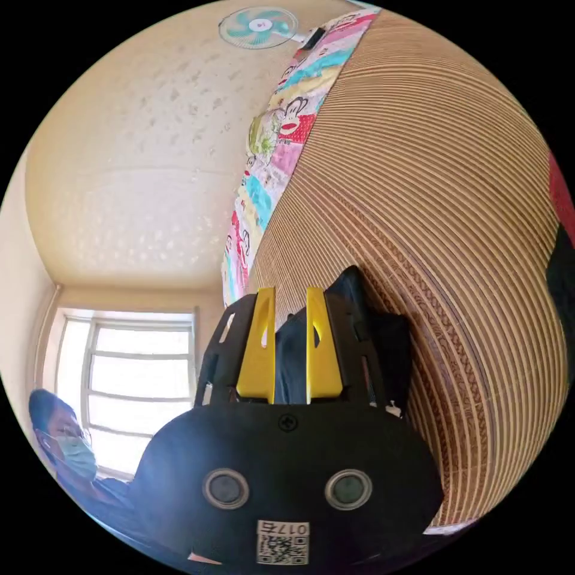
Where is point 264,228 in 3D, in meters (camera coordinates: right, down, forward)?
(-0.090, -0.288, 0.708)

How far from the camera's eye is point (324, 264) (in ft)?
1.208

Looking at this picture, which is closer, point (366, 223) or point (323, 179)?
point (366, 223)

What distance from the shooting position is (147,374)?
59.52 inches

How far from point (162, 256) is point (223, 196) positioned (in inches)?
40.02

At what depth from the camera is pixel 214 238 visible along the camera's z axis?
1666 millimetres

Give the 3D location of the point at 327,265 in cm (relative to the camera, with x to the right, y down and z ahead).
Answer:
(9.5, -6.3, 35.8)

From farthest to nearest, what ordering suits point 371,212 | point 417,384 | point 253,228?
point 253,228 → point 371,212 → point 417,384

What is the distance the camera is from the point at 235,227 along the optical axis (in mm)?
1361

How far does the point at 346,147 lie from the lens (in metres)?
0.277

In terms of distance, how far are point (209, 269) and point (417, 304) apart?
215.3cm

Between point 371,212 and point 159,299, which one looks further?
point 159,299

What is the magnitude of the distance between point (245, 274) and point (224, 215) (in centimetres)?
89.6

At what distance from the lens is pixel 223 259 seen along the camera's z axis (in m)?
1.868

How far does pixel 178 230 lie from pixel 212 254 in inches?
19.27

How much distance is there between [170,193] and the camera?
113.1cm

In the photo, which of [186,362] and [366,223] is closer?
[366,223]

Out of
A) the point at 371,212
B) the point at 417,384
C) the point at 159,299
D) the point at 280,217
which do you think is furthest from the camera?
the point at 159,299

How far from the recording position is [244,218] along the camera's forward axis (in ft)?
3.588

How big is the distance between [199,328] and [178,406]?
990mm

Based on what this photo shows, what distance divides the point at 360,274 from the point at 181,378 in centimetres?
225.0

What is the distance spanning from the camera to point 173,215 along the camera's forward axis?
4.315ft

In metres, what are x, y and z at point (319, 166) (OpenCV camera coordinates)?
(0.093, -0.338, 0.369)
